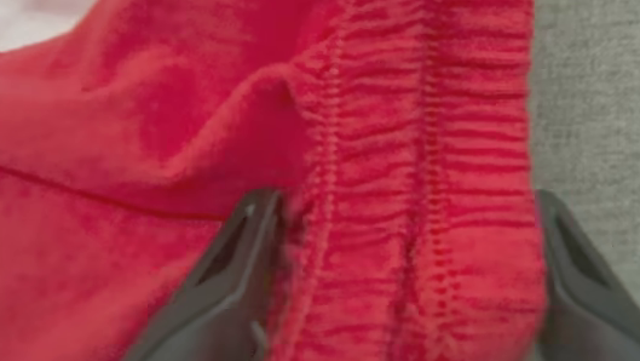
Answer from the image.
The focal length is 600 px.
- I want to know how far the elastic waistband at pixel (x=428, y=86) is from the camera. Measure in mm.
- ~90 millimetres.
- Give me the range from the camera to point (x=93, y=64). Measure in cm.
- ~11.8 centimetres.
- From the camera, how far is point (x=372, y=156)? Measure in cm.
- ~8.7 centimetres.
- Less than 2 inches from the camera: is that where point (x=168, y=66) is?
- No.
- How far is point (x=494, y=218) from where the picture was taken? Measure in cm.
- ~8.4 centimetres.
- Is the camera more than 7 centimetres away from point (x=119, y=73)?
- Yes.
